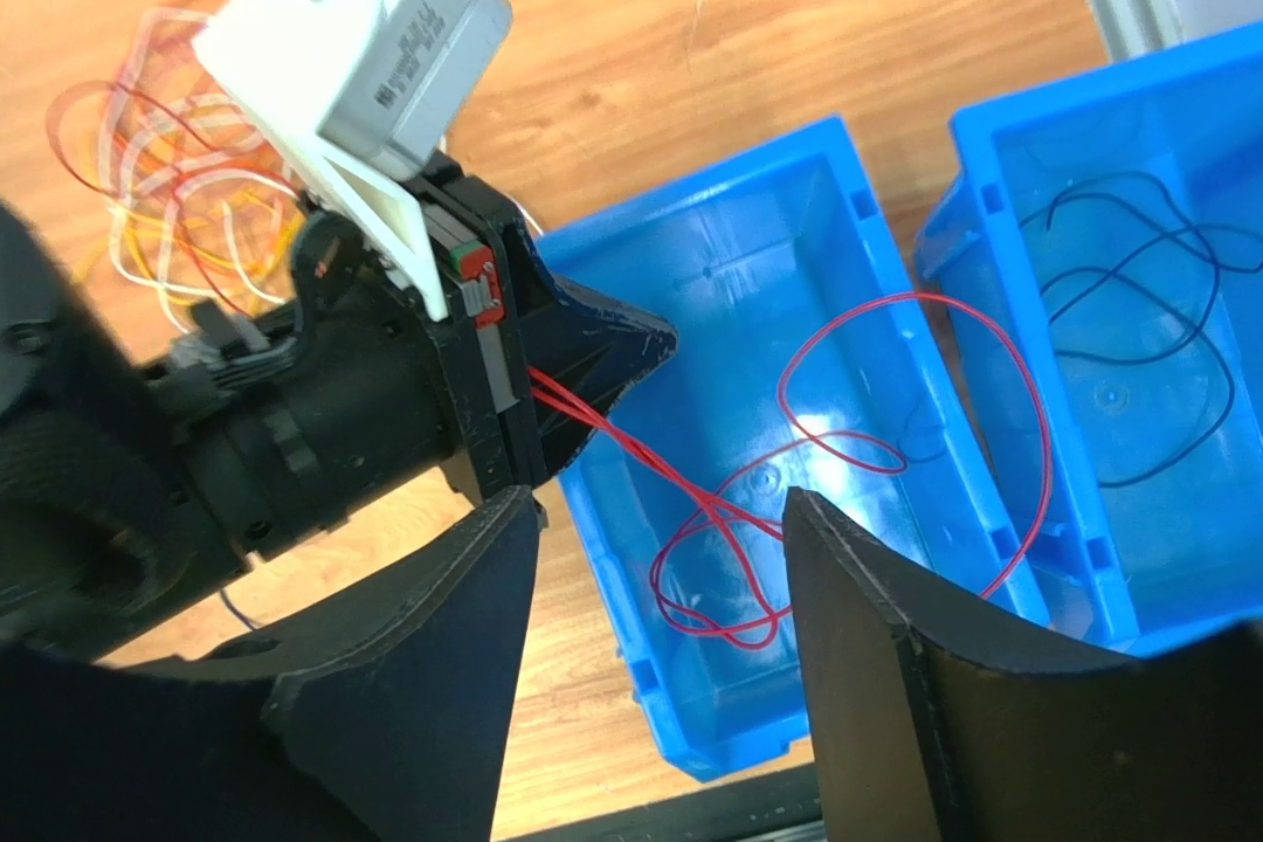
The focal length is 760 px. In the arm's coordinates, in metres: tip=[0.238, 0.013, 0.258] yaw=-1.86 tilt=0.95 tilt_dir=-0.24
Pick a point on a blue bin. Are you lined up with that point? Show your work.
Blue bin: at (1255, 118)
Going straight down, the gripper lands at: (703, 484)
Gap right in the image ≈ 0.240 m
Gap up in the image ≈ 0.154 m
Image right, in the arm's axes = (cos(yaw), sin(yaw)) = (cos(-1.86), sin(-1.86)) = (-0.285, -0.958)
Image up, in the arm's axes = (-sin(yaw), cos(yaw)) = (0.958, -0.285)
Move = gap right * image right + gap up * image up = 0.240 * (-0.285, -0.958) + 0.154 * (0.958, -0.285) = (0.079, -0.274) m
Goal = tip + move = (0.238, 0.013) + (0.079, -0.274) = (0.317, -0.261) m
Distance to move = sqrt(0.079^2 + (-0.274)^2) = 0.285 m
Lined up (within 0.02 m)? 0.285 >= 0.02, so no
